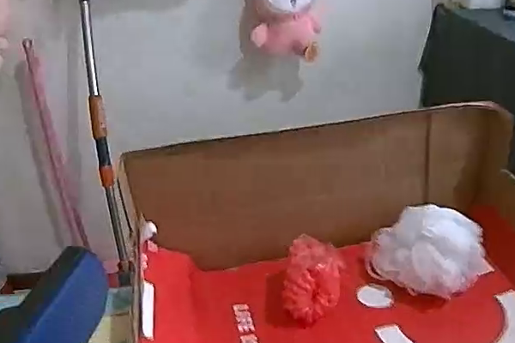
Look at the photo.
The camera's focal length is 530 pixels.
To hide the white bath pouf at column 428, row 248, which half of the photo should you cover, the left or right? right
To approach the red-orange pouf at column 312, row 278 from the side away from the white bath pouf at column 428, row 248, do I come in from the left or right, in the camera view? left
